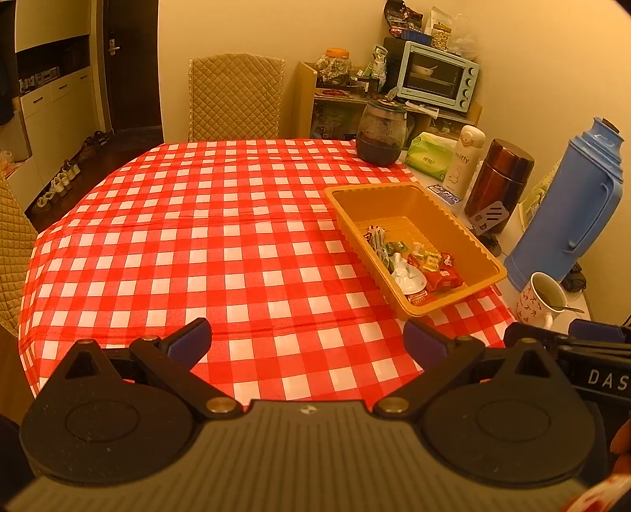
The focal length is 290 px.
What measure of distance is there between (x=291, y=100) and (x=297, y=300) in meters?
1.34

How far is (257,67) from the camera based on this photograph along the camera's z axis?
112.0cm

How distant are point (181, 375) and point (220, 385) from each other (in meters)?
0.26

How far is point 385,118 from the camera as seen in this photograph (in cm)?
66.1

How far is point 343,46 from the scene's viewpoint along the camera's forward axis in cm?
126.6

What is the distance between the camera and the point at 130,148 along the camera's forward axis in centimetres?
237.6

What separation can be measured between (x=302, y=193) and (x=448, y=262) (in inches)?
12.43

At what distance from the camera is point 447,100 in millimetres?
1246

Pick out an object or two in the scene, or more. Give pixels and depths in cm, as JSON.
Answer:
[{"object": "red-and-white checked tablecloth", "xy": [197, 236], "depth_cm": 46.5}, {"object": "orange plastic tray", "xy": [398, 197], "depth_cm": 55.0}]

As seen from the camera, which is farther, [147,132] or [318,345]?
[147,132]

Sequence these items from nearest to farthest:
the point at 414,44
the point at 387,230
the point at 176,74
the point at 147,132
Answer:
the point at 387,230, the point at 414,44, the point at 176,74, the point at 147,132

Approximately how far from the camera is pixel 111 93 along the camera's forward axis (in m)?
2.33

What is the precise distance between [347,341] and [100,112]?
3380 millimetres

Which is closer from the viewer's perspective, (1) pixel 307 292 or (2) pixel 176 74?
(1) pixel 307 292

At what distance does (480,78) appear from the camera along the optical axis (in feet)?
3.77

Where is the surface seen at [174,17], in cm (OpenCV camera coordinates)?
(-66.0, -114.8, 100.4)

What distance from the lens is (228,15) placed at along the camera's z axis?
106.6 cm

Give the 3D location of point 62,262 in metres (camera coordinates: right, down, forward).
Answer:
(-0.422, 0.023, 0.378)
